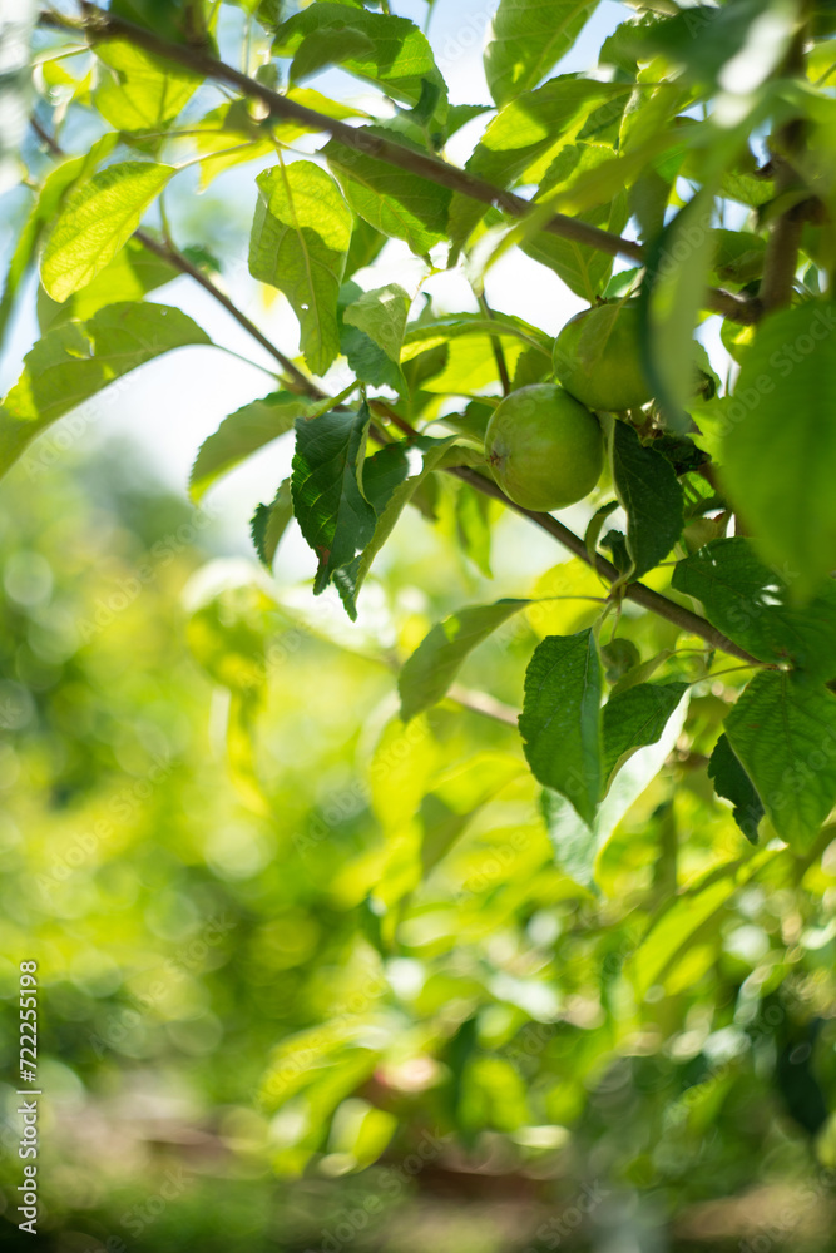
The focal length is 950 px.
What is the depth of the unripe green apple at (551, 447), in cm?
41.7
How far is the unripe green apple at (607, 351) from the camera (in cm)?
40.2
